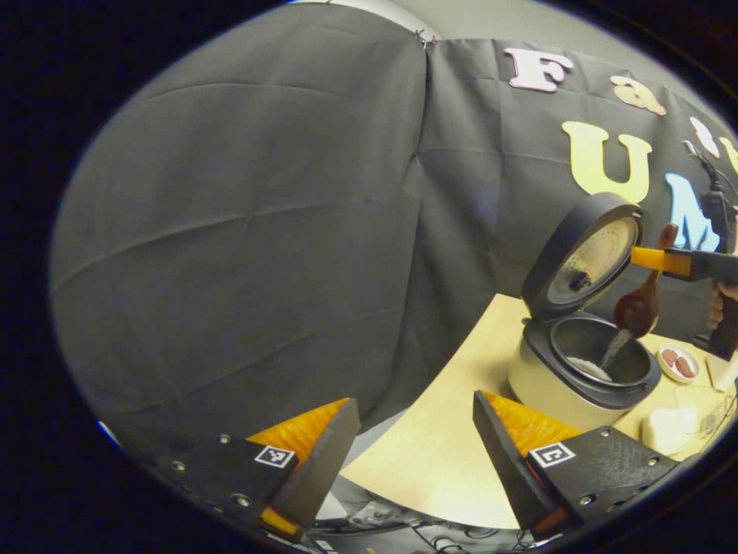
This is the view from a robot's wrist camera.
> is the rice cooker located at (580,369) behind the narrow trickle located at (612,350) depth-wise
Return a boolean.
false
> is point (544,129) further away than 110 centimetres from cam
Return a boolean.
false
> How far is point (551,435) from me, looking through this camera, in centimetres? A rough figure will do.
6 centimetres
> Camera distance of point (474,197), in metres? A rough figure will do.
0.78 metres
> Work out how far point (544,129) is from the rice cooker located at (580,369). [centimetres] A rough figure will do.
88 centimetres
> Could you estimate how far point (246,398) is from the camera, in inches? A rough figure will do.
23 inches
